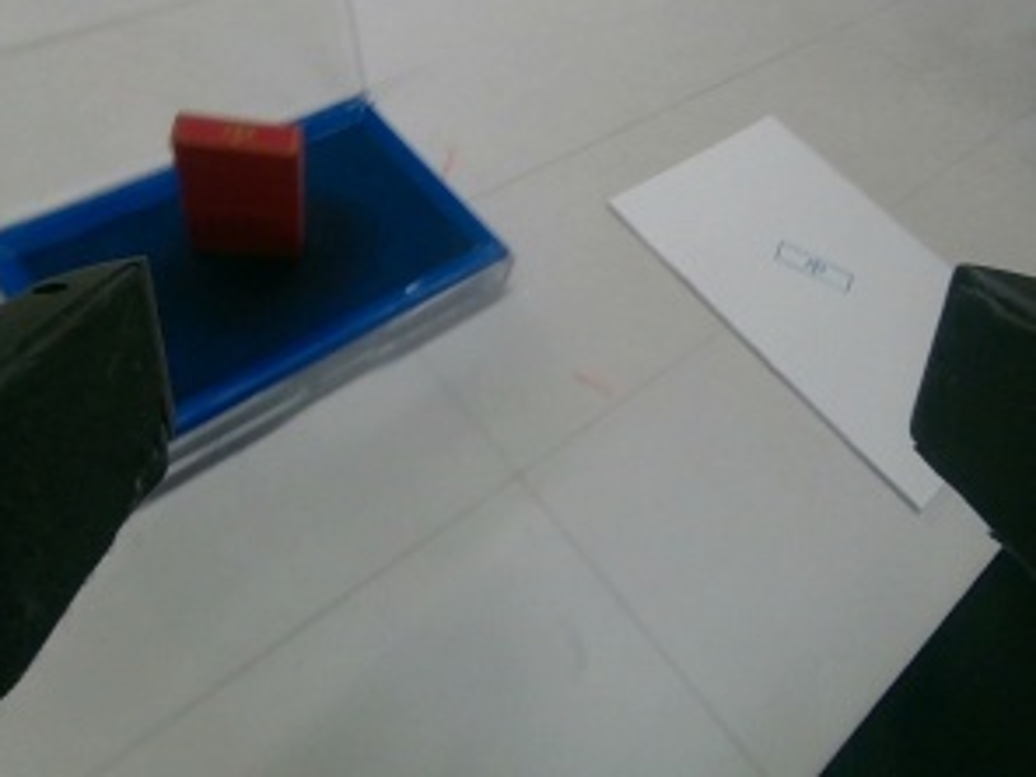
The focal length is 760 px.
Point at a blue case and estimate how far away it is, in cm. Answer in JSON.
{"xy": [449, 239], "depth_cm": 24.5}
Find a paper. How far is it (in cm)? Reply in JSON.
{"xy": [799, 288], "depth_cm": 28.1}
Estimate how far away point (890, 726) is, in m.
0.201
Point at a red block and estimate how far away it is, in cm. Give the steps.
Pixel: (239, 183)
Edges: (180, 185), (302, 185)
Size in pixels = 302 − 180 = 122 px
Real size ≈ 3.4 cm
Distance from the camera = focal length × real size ÷ size in pixels = 760 × 3.4 ÷ 122 = 21.2 cm
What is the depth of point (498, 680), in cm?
19.0
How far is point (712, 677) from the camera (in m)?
0.200
